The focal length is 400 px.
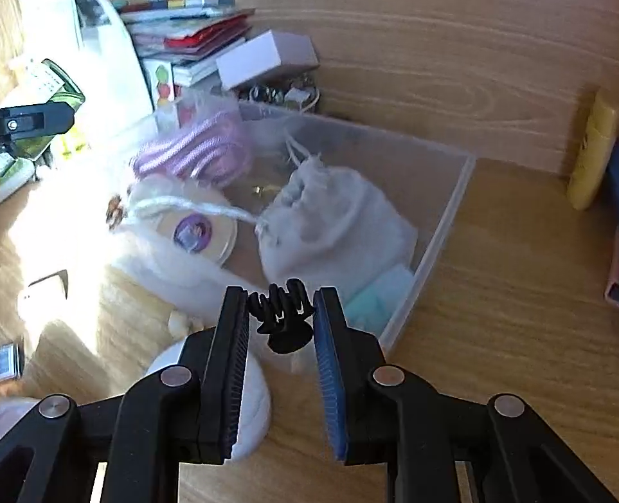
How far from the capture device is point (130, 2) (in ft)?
1.35

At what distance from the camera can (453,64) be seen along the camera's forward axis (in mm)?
321

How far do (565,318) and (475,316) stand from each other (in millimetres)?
70

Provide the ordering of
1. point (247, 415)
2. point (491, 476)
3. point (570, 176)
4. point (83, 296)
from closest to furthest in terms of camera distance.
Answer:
1. point (491, 476)
2. point (247, 415)
3. point (83, 296)
4. point (570, 176)

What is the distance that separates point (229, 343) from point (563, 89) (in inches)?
14.09

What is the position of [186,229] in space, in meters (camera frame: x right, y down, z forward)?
(-0.079, -0.013, 0.246)

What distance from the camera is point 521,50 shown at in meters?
0.28

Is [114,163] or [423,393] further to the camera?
[114,163]

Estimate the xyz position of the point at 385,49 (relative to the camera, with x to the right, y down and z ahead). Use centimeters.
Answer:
(7.6, -19.0, 34.1)

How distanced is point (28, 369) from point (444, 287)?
0.30m

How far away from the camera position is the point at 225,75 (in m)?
0.35

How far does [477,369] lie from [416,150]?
0.15 meters

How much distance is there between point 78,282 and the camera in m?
0.28

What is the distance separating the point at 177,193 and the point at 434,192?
17.6cm

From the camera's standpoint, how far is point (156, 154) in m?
0.28

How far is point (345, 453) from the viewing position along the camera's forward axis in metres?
0.07

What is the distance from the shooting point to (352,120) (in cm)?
40.7

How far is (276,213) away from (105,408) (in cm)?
17.0

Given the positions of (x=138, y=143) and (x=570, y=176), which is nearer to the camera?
(x=138, y=143)

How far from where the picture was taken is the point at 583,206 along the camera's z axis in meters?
0.30

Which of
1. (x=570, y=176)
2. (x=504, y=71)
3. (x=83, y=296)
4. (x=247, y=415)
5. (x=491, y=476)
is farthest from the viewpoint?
(x=570, y=176)

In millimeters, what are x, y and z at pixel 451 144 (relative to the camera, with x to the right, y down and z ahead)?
(146, -105, 376)
